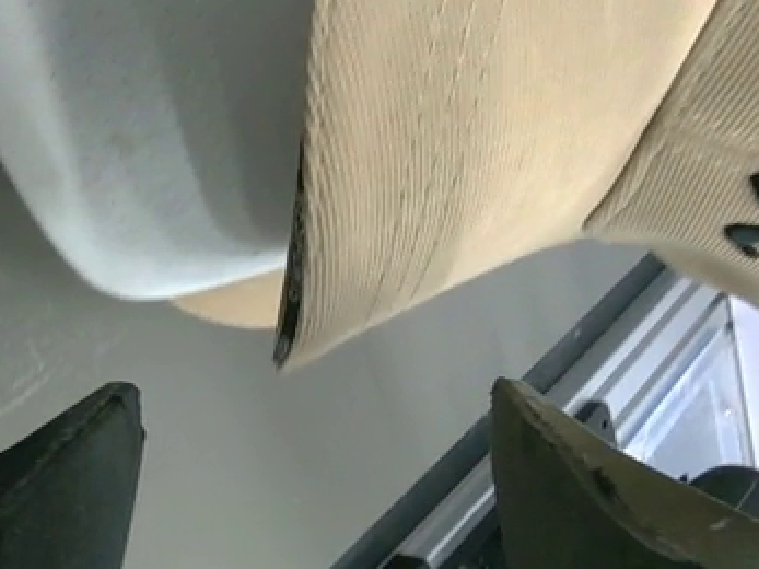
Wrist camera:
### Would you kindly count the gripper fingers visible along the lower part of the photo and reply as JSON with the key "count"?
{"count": 2}

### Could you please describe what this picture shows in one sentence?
A close-up view from a gripper shows a tan ribbed fabric item beside a smooth white rounded object, with a grey surface behind them and dark gripper fingers at the lower edge.

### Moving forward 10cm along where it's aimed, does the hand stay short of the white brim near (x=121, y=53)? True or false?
False

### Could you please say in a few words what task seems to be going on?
Handling a fabric item

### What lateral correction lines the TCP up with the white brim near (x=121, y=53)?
Left 3.7cm

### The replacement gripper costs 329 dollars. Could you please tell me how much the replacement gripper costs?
The replacement gripper costs 329 dollars.

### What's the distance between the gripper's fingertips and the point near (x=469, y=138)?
5.2cm

